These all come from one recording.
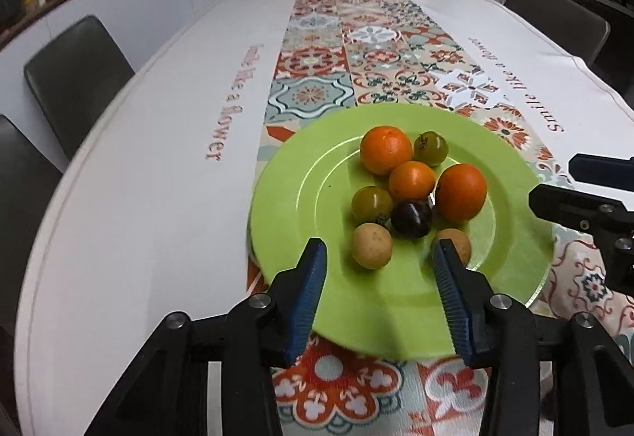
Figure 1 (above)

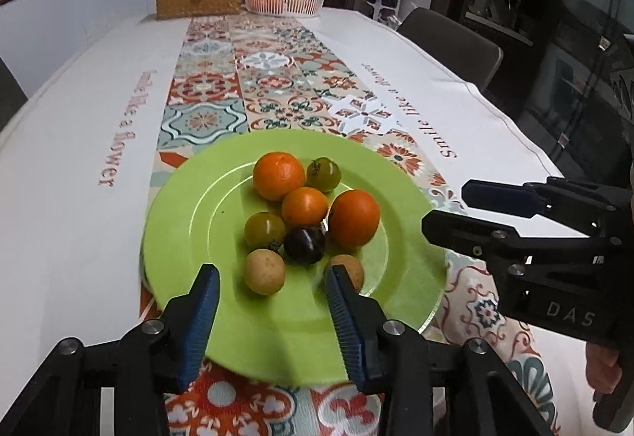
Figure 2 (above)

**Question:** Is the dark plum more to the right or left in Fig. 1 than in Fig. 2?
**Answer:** Right.

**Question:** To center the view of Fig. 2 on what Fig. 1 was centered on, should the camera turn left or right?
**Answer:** Left.

